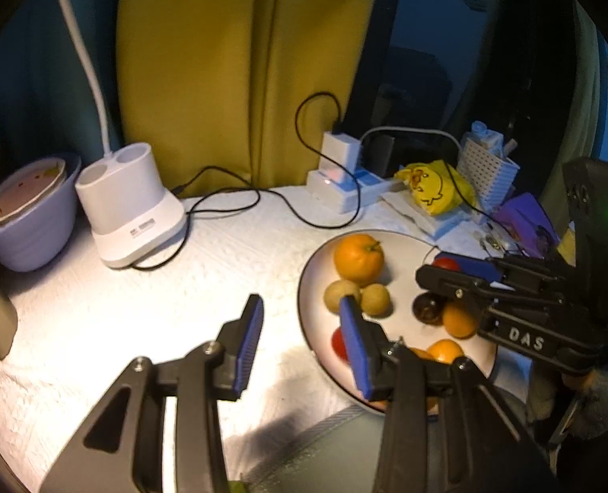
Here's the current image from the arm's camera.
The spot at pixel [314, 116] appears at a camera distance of 25.7 cm.
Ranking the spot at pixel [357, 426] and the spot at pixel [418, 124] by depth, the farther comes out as the spot at pixel [418, 124].
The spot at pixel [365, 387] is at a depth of 6.8 cm.
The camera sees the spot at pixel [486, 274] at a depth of 14.7 cm.
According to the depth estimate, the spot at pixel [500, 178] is 31.2 cm from the camera.
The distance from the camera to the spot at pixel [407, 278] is 21.9 cm.
